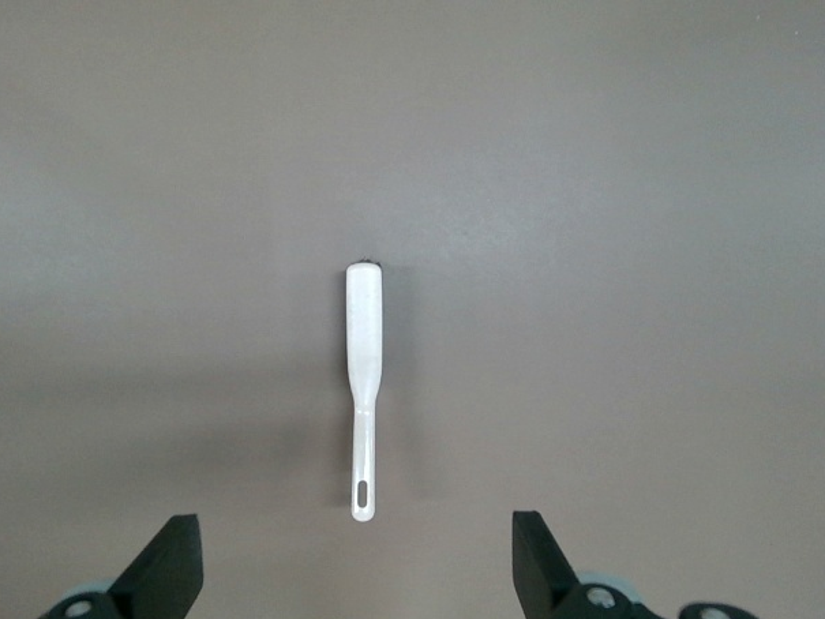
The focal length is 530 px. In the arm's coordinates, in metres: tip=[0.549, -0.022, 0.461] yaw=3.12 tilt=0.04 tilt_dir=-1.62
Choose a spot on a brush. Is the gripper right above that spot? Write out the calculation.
Brush: at (363, 355)
Going straight down, the gripper lands at: (378, 355)
Error right in the image ≈ -0.016 m
Error up in the image ≈ 0.002 m
Image right, in the arm's axes = (cos(yaw), sin(yaw)) = (cos(3.12), sin(3.12)) = (-1.000, 0.022)
Image up, in the arm's axes = (-sin(yaw), cos(yaw)) = (-0.022, -1.000)
Move = error right · image right + error up · image up = -0.016 · (-1.000, 0.022) + 0.002 · (-0.022, -1.000) = (0.016, -0.002) m
Target = tip + move = (0.549, -0.022) + (0.016, -0.002) = (0.565, -0.024) m
Distance to move = √(0.016² + (-0.002)²) = 0.016 m
Lined up (within 0.02 m)? 0.016 < 0.02, so yes
